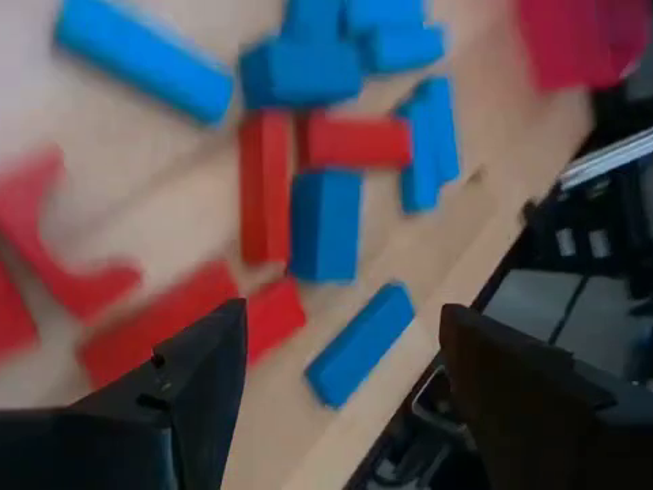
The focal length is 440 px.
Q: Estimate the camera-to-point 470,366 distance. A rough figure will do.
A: Roughly 0.09 metres.
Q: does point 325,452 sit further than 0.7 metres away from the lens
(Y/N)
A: N.
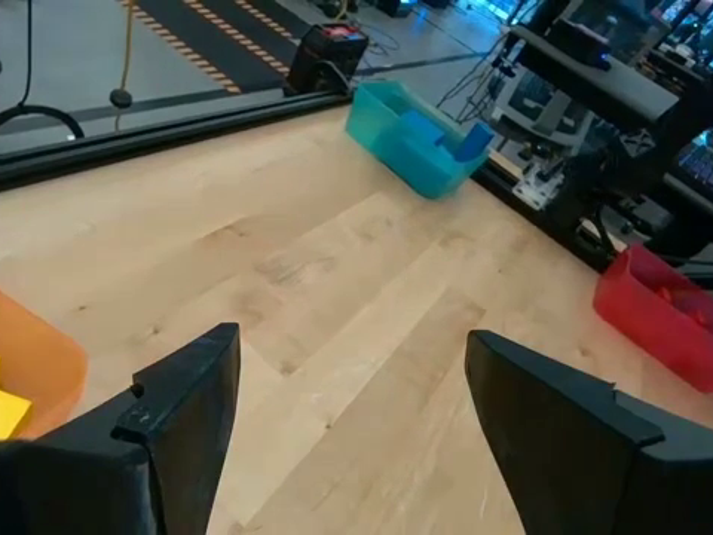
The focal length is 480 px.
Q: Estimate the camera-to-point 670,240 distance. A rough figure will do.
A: Roughly 1.17 metres.
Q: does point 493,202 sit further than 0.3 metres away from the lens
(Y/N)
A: Y.
